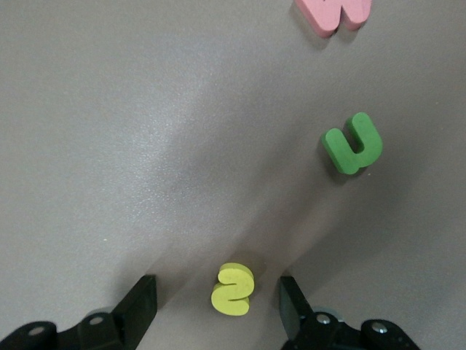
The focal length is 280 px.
[INFO] the small yellow arch-shaped foam letter width (centimeters): 2
[INFO] depth reading for the small yellow arch-shaped foam letter (centimeters): 14
